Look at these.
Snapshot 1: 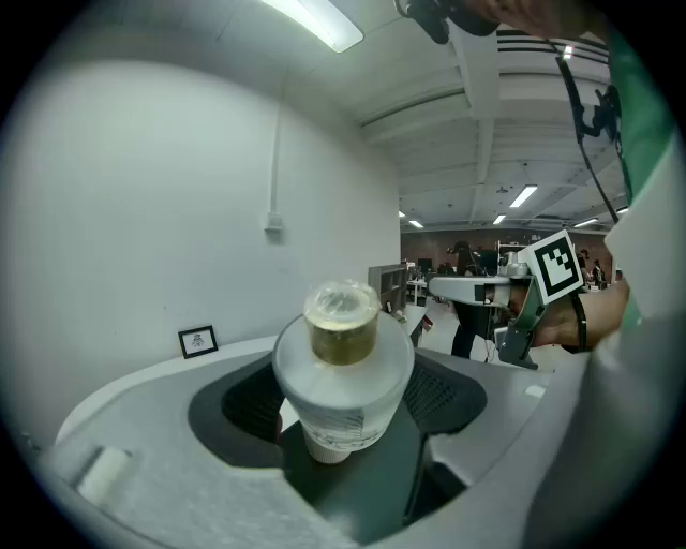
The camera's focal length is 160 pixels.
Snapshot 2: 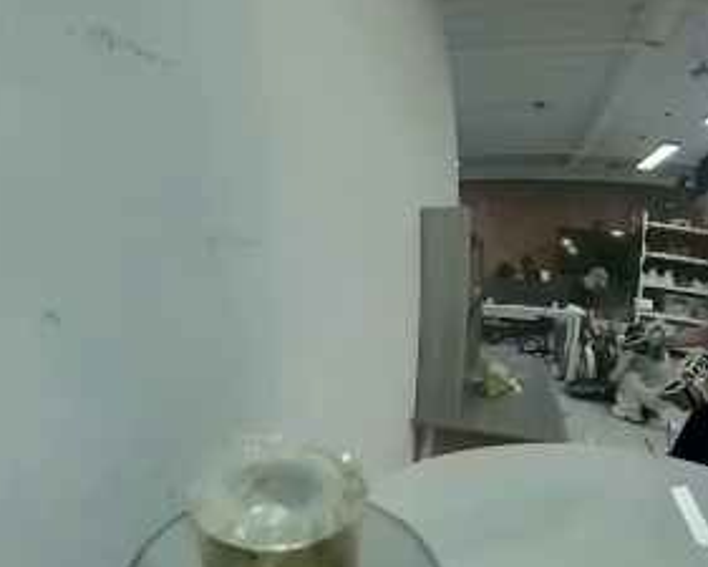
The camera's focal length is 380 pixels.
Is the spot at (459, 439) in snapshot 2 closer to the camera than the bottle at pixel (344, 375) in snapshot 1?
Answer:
no
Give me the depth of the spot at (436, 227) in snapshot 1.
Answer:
approx. 17.0 ft
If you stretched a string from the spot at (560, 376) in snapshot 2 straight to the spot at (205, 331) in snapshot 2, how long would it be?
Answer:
approx. 14.9 ft
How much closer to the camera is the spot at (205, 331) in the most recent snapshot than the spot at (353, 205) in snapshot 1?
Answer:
3.6 ft
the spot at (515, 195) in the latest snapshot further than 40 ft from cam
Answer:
no
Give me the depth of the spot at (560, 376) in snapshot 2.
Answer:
approx. 13.2 ft
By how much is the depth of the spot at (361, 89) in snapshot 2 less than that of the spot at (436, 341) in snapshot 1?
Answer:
6.0 ft
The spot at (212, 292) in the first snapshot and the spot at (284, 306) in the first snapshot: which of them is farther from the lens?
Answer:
the spot at (284, 306) in the first snapshot
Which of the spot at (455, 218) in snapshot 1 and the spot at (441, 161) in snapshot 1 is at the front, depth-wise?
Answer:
the spot at (441, 161) in snapshot 1
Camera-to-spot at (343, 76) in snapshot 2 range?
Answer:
approx. 2.1 ft
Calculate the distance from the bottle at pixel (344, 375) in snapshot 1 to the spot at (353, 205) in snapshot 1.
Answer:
approx. 4.9 ft
